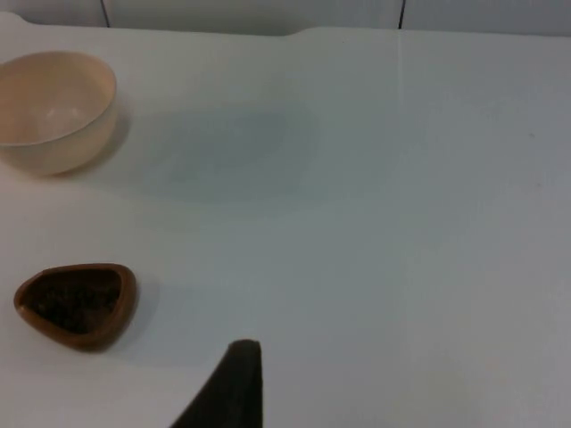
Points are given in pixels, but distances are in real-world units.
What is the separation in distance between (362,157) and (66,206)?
29.7 cm

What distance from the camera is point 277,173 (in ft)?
1.803

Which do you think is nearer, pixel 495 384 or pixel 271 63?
pixel 495 384

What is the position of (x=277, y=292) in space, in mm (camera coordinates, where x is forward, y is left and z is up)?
(457, 6, -54)

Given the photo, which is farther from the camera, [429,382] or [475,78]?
[475,78]

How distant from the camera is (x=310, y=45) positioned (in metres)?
0.700

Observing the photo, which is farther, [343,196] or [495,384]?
[343,196]

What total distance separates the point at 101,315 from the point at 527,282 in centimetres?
35.2

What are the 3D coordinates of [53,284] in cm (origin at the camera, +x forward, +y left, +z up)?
(44.6, 18.8, -4.5)

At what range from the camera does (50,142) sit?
1.595 ft

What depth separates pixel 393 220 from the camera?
0.507m

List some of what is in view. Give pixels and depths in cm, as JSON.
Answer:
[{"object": "bowl", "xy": [54, 108], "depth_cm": 59.0}, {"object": "cup", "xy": [77, 302], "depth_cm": 44.4}]

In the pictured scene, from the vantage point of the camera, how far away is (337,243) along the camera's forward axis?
490 mm

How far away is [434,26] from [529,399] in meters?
0.509

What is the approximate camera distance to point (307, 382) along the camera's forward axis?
405mm

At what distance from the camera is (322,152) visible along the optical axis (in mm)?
569

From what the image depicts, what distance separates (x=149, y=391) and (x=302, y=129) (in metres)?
0.321

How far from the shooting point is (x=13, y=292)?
1.513ft
